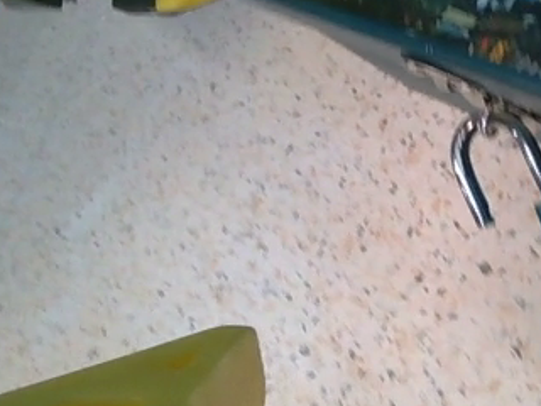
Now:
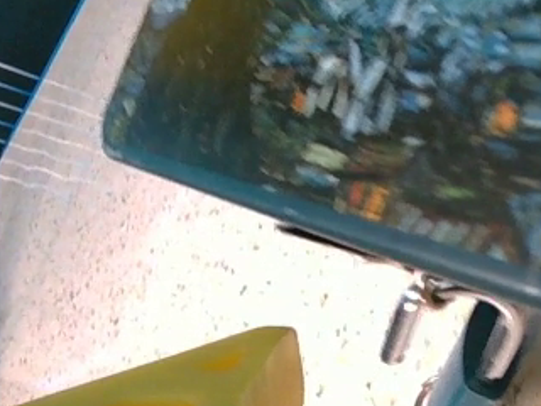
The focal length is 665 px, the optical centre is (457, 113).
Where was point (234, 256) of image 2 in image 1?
[271, 129]
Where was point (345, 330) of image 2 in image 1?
[411, 137]
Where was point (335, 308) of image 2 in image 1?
[396, 127]
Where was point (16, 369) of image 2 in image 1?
out of view
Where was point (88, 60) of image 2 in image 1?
[24, 36]
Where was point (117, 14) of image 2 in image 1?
out of view
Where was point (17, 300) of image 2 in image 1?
out of view
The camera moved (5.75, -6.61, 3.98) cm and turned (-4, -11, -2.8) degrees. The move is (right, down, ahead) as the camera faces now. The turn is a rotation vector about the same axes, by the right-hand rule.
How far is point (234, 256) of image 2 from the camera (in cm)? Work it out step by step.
Same point in image 1: (271, 129)
Lens distortion: small
Without the rotation = (271, 129) rotated by (4, 11, 2.8) degrees = (404, 77)
Shift in y = 77 - 256 = -179 px
Pixels from centre = 77 - 113 = -36 px
Depth = (focal length * move down - pixels from centre * move ahead) / shift = (665 * (-6.61) - (-36) * 3.98) / (-179) = (-4395.65 - (-143.28)) / (-179) = -4252.37 / (-179) = 23.8 cm
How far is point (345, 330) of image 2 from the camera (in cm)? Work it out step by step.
Same point in image 1: (411, 137)
Lens distortion: small
Without the rotation = (411, 137) rotated by (4, 11, 2.8) degrees = (539, 91)
Shift in y = 91 - 330 = -239 px
Pixels from centre = 91 - 113 = -22 px
Depth = (focal length * move down - pixels from centre * move ahead) / shift = (665 * (-6.61) - (-22) * 3.98) / (-239) = (-4395.65 - (-87.56)) / (-239) = -4308.09 / (-239) = 18.0 cm
